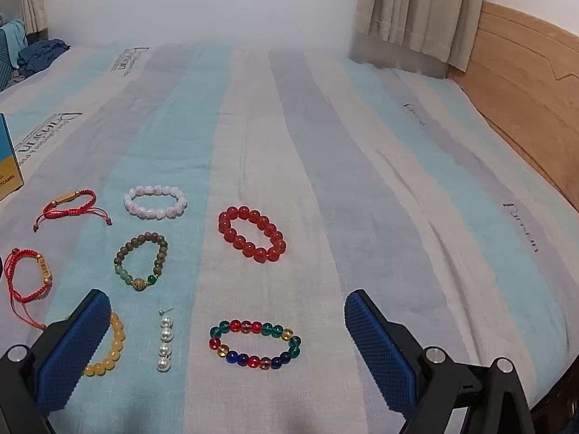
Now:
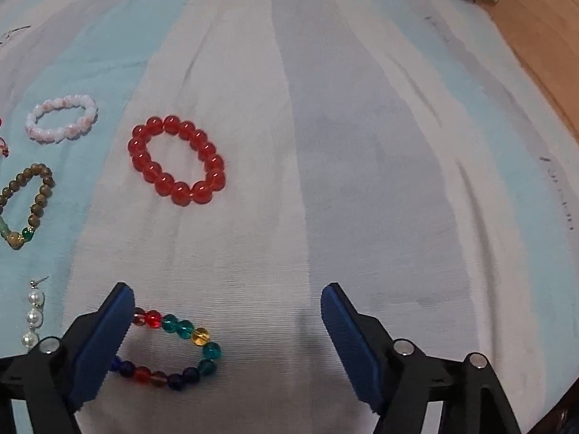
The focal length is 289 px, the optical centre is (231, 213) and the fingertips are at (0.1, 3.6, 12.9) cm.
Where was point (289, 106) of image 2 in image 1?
[314, 199]
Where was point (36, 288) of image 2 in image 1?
[165, 315]
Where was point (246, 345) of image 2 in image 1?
[316, 337]
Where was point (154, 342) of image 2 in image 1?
[258, 340]
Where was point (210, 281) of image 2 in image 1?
[288, 303]
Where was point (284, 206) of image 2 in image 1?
[323, 260]
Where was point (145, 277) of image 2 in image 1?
[248, 304]
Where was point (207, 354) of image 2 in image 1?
[294, 343]
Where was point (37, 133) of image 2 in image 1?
[140, 210]
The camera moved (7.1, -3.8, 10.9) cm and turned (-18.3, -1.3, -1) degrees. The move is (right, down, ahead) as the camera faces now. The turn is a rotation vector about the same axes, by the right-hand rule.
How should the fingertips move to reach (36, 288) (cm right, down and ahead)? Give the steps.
Match in image 1: (165, 315)
Lens distortion: too large to triangulate
Depth ≈ 14.9 cm
Right of the camera ≈ -12.4 cm
Down from the camera ≈ 4.8 cm
Offset = (right, down, depth) - fingertips = (-12.4, 4.8, 14.9) - (0.1, 3.6, 12.9) = (-12.5, 1.2, 2.0) cm
Between the fingers? no
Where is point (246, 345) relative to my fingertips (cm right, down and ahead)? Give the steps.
Match in image 1: (316, 337)
Lens distortion: too large to triangulate
Depth ≈ 14.5 cm
Right of the camera ≈ 0.8 cm
Down from the camera ≈ 7.2 cm
Offset = (right, down, depth) - fingertips = (0.8, 7.2, 14.5) - (0.1, 3.6, 12.9) = (0.7, 3.6, 1.6) cm
Between the fingers? no
